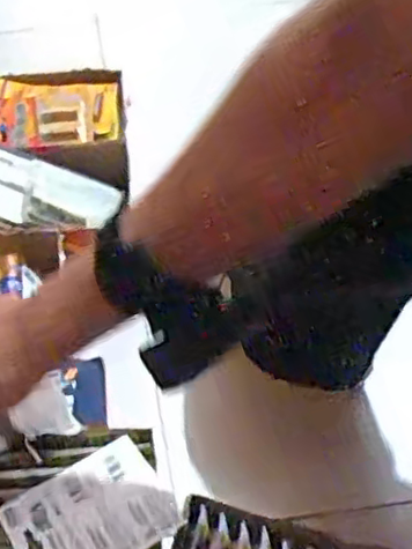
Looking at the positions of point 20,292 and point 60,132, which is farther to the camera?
point 60,132

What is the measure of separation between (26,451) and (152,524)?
121mm

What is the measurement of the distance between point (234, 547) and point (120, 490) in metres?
0.097

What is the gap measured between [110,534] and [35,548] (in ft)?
0.182

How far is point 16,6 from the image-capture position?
1189 millimetres

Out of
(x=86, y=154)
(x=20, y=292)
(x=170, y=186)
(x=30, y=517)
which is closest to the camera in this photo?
(x=170, y=186)

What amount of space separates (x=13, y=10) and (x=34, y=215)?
584 millimetres

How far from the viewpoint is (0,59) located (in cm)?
116.2

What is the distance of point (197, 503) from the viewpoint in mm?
575

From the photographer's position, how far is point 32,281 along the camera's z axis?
732mm

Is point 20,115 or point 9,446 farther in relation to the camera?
point 20,115

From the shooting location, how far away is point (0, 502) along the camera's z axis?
1.870 ft

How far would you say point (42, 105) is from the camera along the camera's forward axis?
855mm

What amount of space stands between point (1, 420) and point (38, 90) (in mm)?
437

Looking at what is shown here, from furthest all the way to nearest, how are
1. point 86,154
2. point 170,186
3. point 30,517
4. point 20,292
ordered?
point 86,154, point 20,292, point 30,517, point 170,186

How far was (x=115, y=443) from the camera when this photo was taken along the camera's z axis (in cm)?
58.6

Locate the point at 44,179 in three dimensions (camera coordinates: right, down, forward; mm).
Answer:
(-173, -102, 780)

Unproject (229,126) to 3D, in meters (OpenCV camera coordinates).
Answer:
(0.011, -0.073, 0.368)

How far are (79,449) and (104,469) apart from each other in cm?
3.9

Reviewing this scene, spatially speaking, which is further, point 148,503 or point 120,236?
point 148,503

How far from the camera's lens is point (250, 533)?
0.575 metres

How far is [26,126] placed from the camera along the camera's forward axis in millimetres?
841

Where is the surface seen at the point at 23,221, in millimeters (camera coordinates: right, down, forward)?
(-187, -55, 747)
